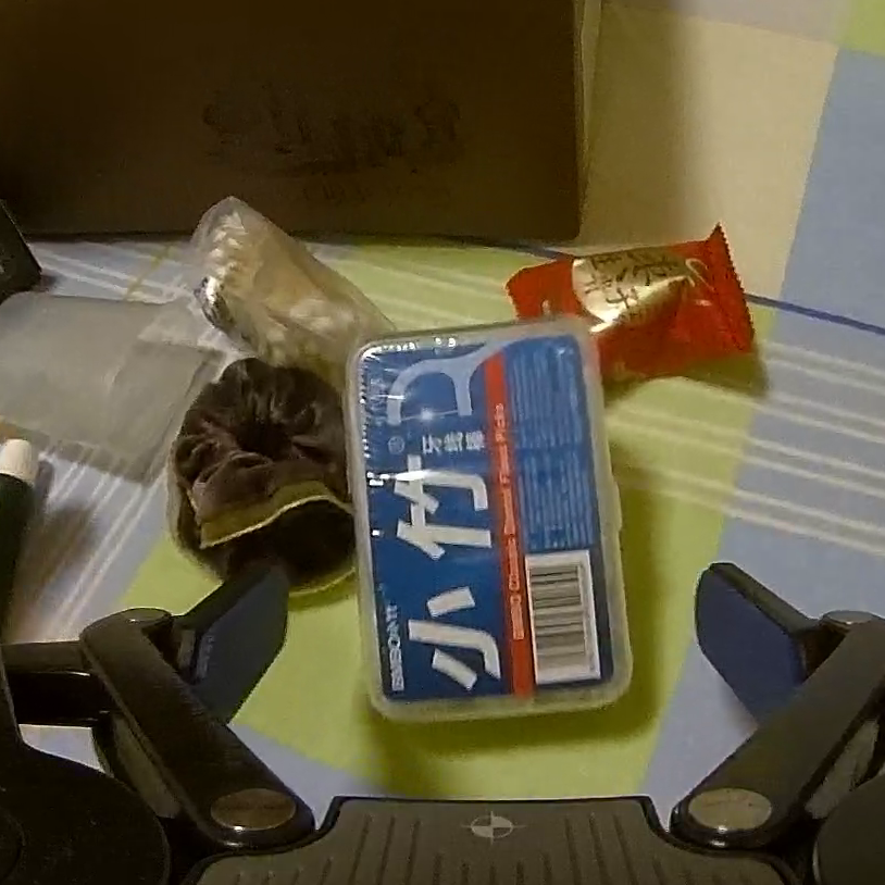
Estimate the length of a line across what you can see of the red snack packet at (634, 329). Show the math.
True span ≈ 3.7 cm
Endpoints: (618, 251), (644, 377)
Apparent span = √((644 − 618)² + (377 − 251)²) = 129 px
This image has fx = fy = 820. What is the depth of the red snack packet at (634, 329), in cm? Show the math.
Depth = focal length × true span ÷ apparent span = 820 × 3.7 ÷ 129 = 23.5 cm
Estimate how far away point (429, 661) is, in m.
0.161
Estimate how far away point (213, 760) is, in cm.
6.4
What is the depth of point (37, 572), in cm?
21.4
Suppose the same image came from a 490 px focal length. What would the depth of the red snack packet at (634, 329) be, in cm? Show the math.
Depth = focal length × true span ÷ apparent span = 490 × 3.7 ÷ 129 = 14.1 cm
